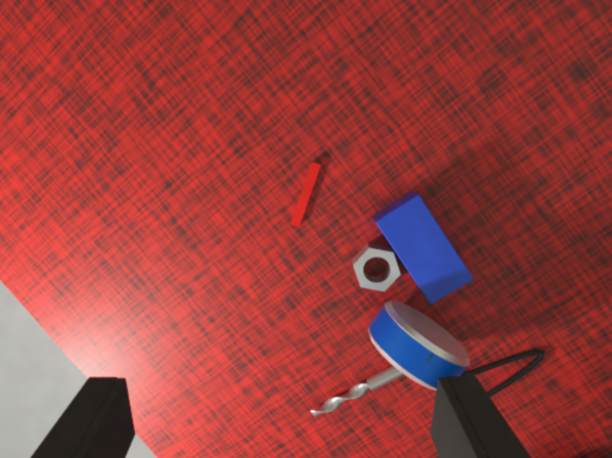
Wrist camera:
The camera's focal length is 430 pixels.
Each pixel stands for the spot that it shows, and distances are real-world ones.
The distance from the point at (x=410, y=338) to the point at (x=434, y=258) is 7.6 centimeters.
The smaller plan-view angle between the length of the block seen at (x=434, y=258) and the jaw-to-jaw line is 56°.
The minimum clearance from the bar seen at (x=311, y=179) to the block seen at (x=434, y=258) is 6.2 centimeters.
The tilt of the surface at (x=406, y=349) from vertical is 62°.
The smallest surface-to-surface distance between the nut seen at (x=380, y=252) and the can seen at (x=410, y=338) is 1.0 centimeters.
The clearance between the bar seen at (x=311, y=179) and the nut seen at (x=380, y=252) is 6.1 centimeters.
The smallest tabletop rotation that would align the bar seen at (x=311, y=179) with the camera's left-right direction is 71°.
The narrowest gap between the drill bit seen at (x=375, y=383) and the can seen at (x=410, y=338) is 0.6 centimeters.
